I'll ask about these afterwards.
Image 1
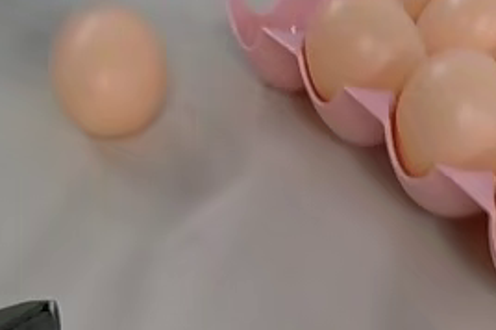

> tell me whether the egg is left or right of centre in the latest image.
left
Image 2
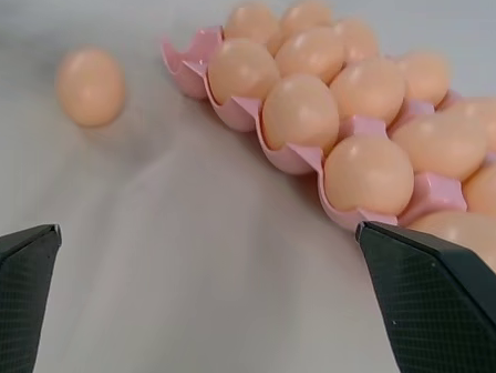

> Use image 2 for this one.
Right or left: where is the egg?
left
